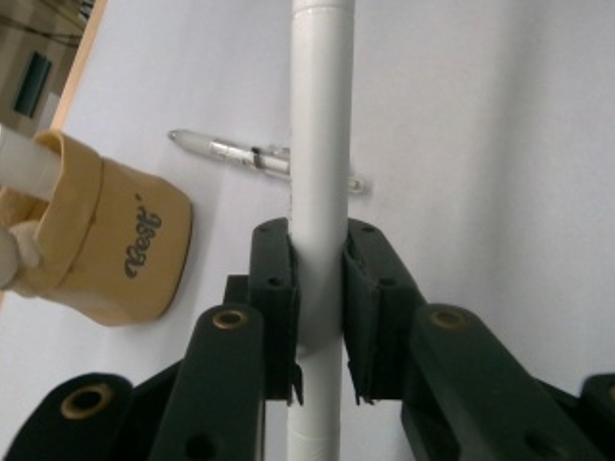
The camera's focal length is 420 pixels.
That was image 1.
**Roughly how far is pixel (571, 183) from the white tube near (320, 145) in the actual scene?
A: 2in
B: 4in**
B

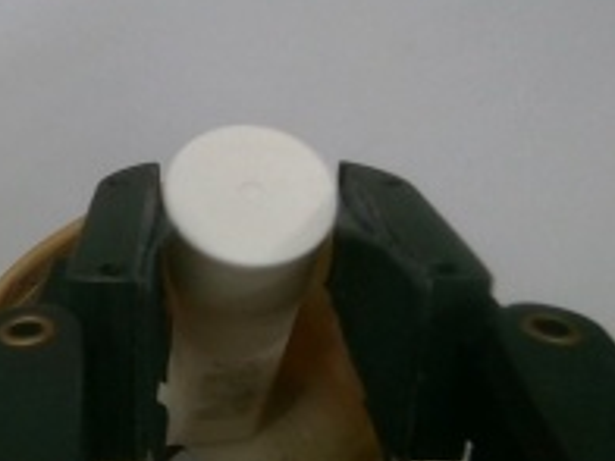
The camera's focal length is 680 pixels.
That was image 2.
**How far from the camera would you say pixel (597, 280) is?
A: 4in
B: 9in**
B

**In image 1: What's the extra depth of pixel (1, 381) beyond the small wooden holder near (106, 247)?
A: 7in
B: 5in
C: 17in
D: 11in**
B

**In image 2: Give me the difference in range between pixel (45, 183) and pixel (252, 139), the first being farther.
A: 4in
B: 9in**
A

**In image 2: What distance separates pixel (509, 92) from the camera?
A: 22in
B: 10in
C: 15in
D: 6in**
B

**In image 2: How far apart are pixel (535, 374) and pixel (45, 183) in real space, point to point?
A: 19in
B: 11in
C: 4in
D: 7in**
D

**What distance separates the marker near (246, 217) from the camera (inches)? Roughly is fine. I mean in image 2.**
3in

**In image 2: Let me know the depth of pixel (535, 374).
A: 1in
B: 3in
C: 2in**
B

